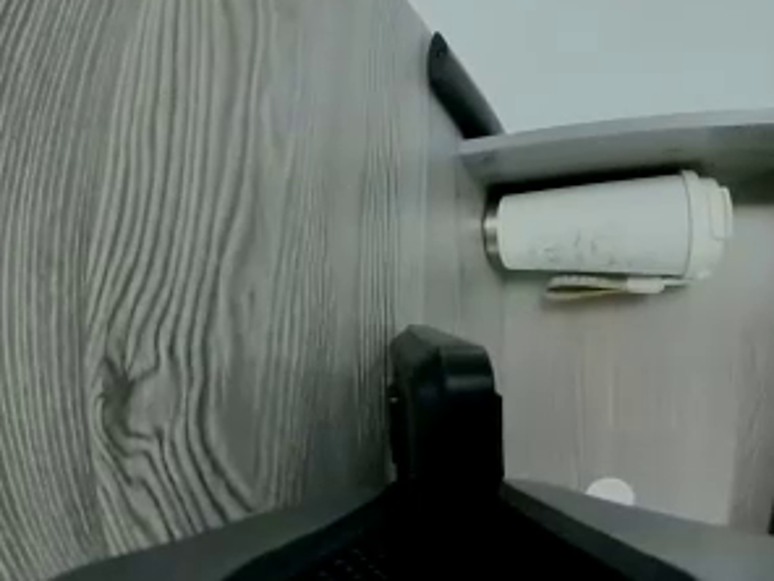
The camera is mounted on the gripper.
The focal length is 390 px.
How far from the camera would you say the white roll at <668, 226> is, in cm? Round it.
27 cm
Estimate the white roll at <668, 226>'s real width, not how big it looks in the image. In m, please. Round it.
0.07 m
